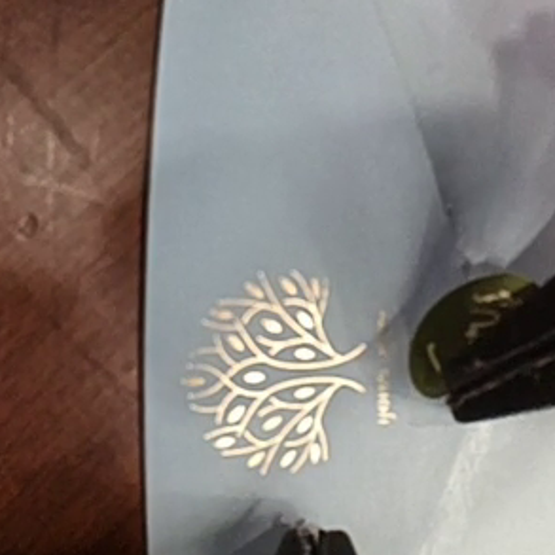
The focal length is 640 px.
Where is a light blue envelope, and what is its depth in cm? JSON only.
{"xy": [393, 108], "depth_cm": 11.1}
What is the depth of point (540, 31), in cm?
13.1
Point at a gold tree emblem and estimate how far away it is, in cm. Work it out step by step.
Location: (266, 389)
Endpoints: (227, 457), (325, 281)
Size in the image = √((325 − 227)² + (457 − 281)²) = 201 px
Actual size ≈ 3.2 cm
Depth = focal length × actual size / size in the image = 640 × 3.2 / 201 = 10.2 cm
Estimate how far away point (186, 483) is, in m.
0.09
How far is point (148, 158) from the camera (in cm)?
9.2
